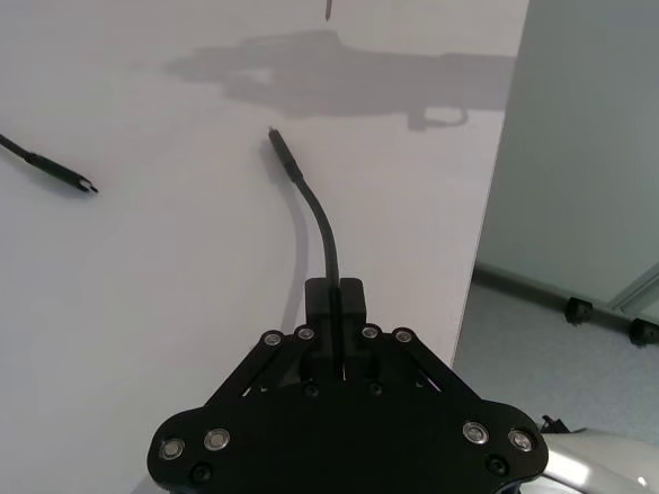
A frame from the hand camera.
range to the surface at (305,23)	33 cm
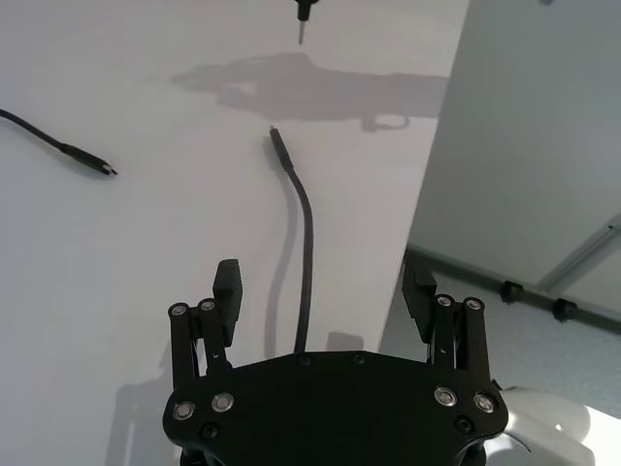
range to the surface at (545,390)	101 cm
